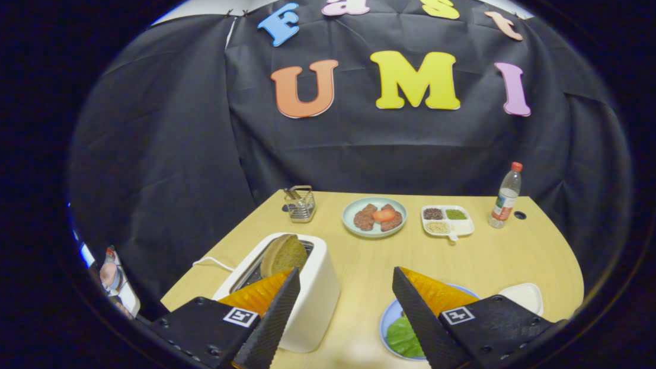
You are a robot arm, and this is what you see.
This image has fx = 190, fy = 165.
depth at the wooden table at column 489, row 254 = 12.7 in.
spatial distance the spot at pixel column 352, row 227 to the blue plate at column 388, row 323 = 13.3 in.
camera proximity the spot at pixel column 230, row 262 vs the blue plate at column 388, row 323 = The blue plate at column 388, row 323.
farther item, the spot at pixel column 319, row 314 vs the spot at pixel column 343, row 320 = The spot at pixel column 343, row 320.
